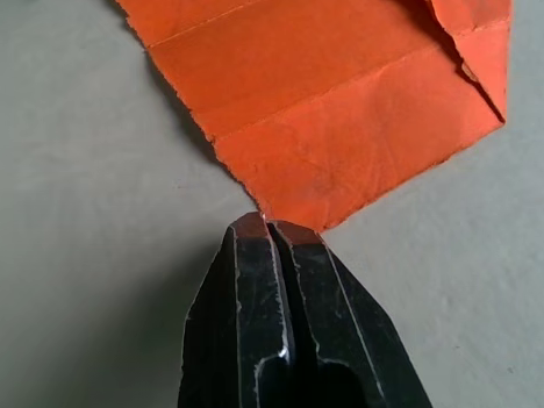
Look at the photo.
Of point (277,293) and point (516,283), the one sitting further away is point (516,283).
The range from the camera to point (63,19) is 13.3 cm.
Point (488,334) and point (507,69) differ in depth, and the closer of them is point (488,334).
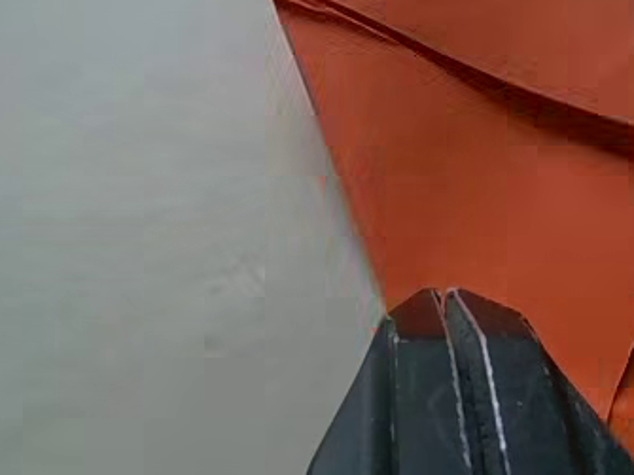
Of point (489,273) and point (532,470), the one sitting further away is point (489,273).
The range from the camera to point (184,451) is 9.7 cm.
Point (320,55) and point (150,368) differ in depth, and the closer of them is point (150,368).
